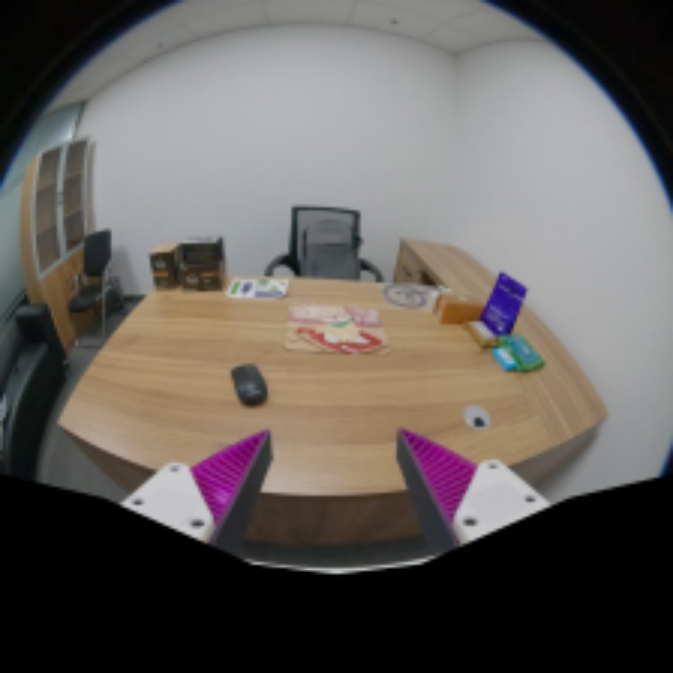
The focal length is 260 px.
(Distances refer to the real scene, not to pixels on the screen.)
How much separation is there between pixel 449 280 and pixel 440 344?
20.86 inches

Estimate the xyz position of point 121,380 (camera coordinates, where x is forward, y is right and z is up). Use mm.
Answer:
(440, -493, -103)

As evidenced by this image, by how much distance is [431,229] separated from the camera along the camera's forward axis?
6.329 ft

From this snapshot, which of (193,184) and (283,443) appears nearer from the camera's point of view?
(283,443)

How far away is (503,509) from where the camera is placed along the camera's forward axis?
6.1 cm

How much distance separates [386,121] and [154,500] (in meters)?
2.152

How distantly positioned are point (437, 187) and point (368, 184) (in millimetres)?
560

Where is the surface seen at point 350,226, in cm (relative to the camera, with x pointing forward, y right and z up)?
(145.8, 7.7, 63.8)

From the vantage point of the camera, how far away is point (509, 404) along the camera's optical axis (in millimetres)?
523

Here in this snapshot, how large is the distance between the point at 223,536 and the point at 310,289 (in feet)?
2.721

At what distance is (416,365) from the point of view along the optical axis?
610 millimetres

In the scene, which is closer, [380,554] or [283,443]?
[283,443]

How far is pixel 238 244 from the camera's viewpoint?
188.2 cm

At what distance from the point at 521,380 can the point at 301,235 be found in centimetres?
130.0

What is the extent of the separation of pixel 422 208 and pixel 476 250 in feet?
1.931

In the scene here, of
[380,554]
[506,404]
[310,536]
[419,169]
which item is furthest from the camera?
[419,169]

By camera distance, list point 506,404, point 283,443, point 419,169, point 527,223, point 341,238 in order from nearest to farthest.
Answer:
1. point 283,443
2. point 506,404
3. point 527,223
4. point 341,238
5. point 419,169

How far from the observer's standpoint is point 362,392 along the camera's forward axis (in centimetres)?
52.6

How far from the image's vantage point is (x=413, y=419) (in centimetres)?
48.0

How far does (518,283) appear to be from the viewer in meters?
0.668

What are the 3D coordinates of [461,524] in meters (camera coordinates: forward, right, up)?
(0.061, 0.040, -0.062)

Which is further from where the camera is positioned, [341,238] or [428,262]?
[341,238]

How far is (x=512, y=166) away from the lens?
98.8 centimetres
